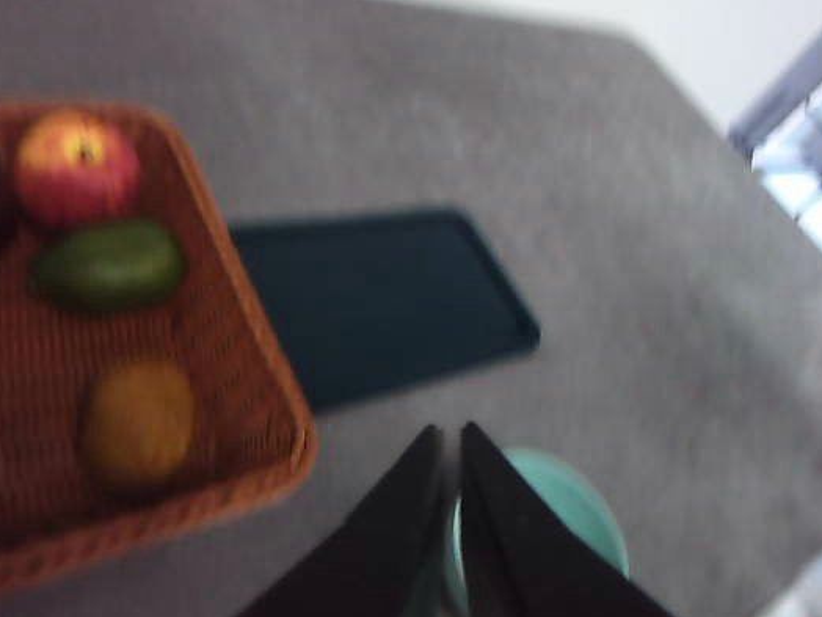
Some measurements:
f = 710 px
**Question:** Is the green fruit at pixel (112, 266) too wide for fingers limited to a 100 millimetres opening? Write 1 for yes and 0 for no.
**Answer:** 0

**Question:** The camera is staying still. Which way should the green fruit at pixel (112, 266) move so it's centred from side to side in the photo?
**Answer:** Right.

**Question:** If someone slid the red apple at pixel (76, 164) over to the green fruit at pixel (112, 266), would it travel up or down in the frame?
**Answer:** Down.

